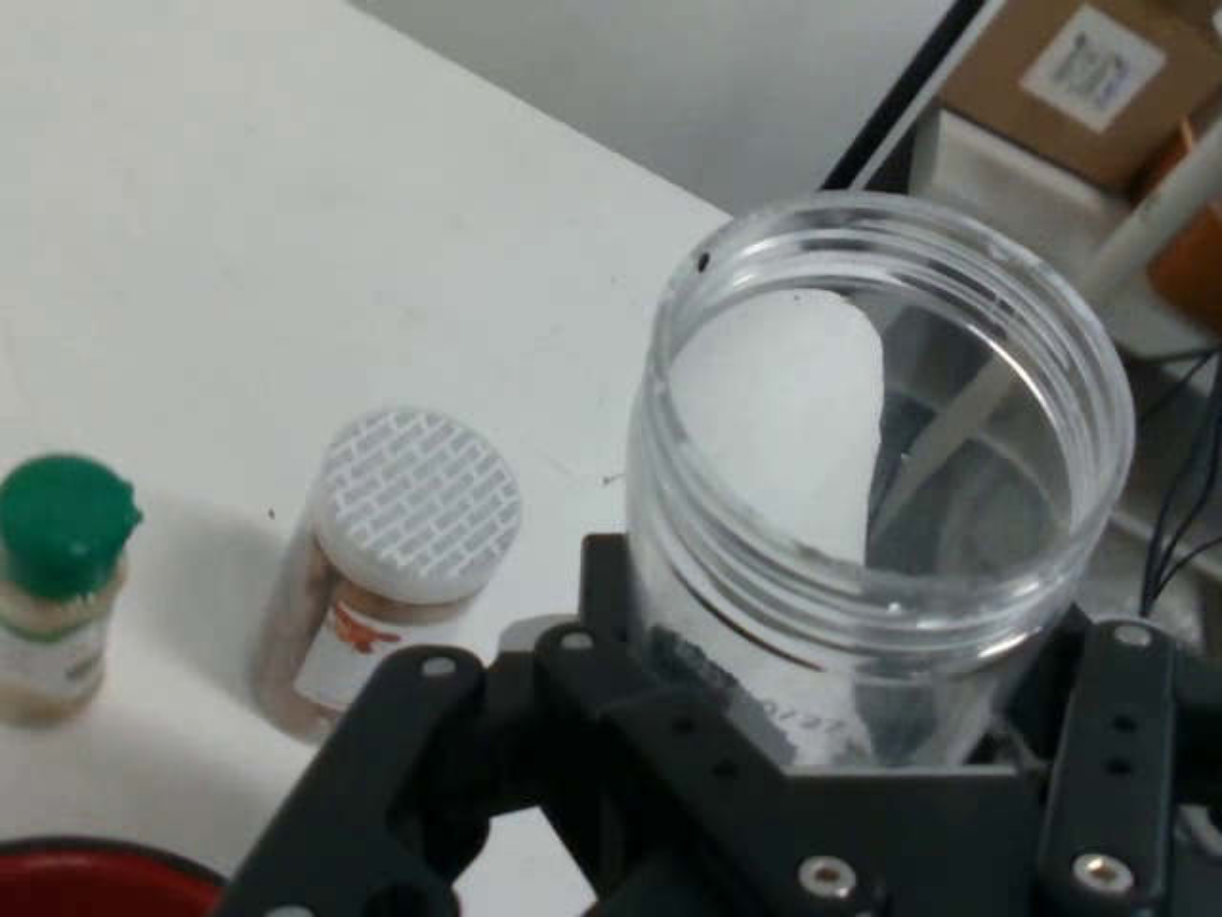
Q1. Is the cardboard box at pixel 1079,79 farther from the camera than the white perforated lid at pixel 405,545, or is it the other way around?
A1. the cardboard box

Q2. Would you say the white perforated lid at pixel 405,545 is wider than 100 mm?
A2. no

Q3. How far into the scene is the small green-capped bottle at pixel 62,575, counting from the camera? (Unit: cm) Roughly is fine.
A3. 32 cm

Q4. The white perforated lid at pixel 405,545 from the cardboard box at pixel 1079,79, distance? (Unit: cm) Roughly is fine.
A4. 102 cm

